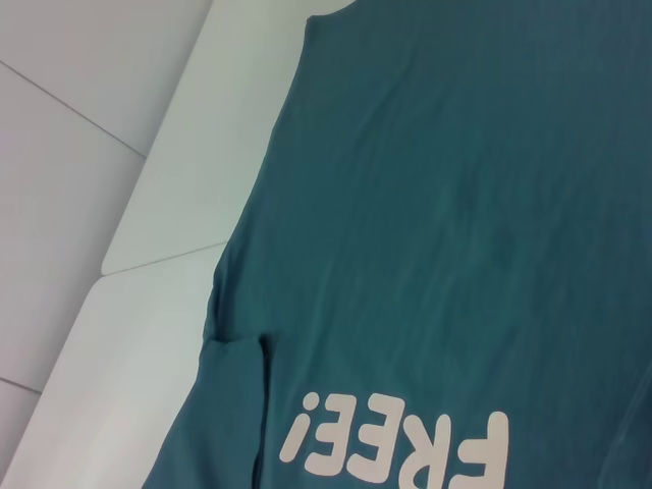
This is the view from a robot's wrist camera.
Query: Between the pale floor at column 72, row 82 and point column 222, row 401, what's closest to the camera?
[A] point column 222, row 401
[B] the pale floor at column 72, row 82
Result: [A] point column 222, row 401
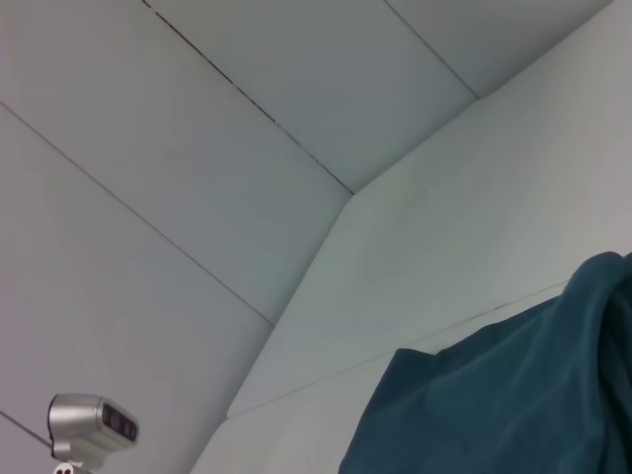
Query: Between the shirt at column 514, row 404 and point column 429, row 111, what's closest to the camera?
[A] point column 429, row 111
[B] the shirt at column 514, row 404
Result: [B] the shirt at column 514, row 404
